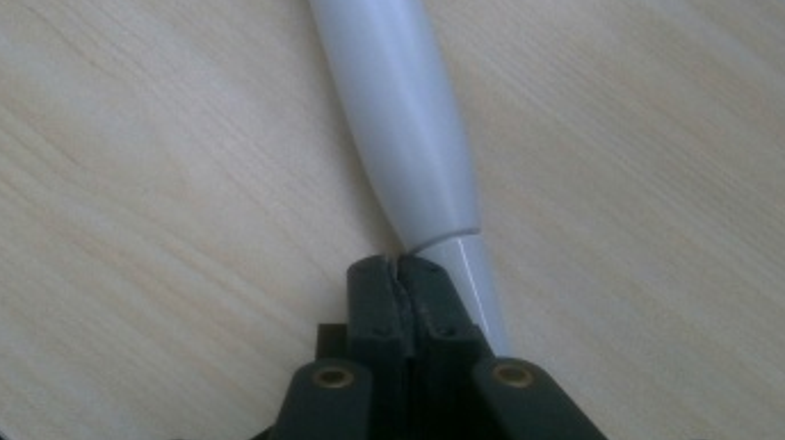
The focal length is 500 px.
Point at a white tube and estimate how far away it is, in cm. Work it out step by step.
Pixel: (400, 115)
Opposite edges: (371, 182), (468, 150)
Size in pixels = sqrt((468 - 371)**2 + (182 - 150)**2) = 102 px
Physical size ~ 2.6 cm
Distance from the camera = focal length * physical size / size in pixels = 500 * 2.6 / 102 = 12.7 cm
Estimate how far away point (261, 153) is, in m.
0.138
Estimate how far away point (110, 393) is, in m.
0.123
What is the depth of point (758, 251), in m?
0.146
